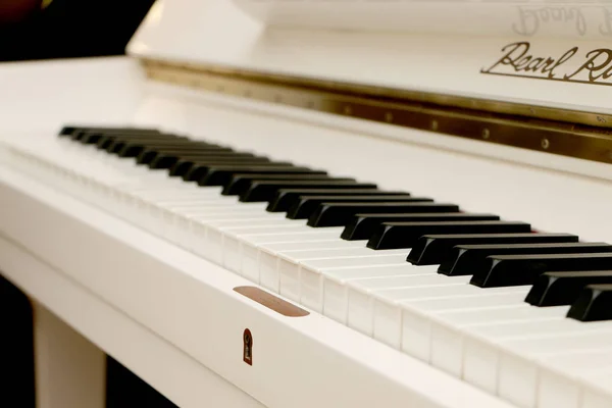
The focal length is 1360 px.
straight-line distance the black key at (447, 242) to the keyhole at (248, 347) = 12.3 cm
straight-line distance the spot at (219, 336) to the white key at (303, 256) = 7.5 cm
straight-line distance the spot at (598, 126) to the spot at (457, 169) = 14.8 cm
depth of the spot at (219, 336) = 77.8 cm
